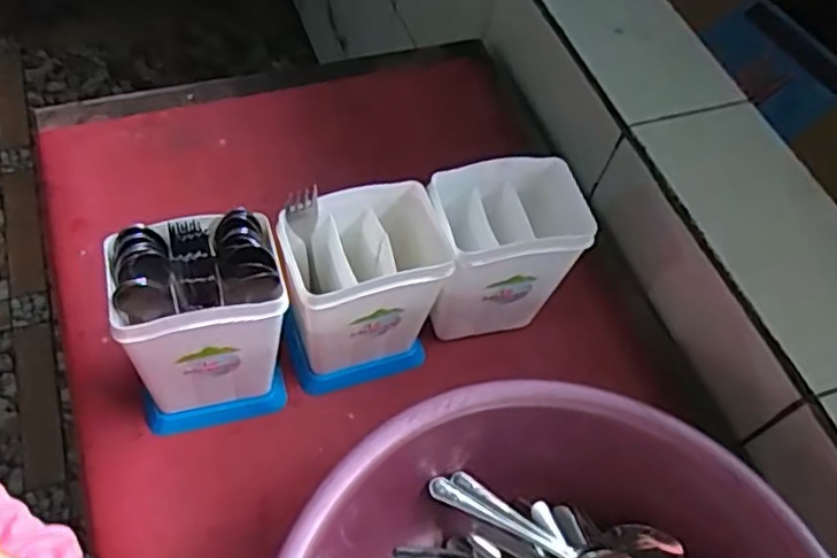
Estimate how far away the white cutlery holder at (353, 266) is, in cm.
63.6
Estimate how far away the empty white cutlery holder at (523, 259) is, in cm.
66.5
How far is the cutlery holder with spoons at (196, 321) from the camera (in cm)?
58.5
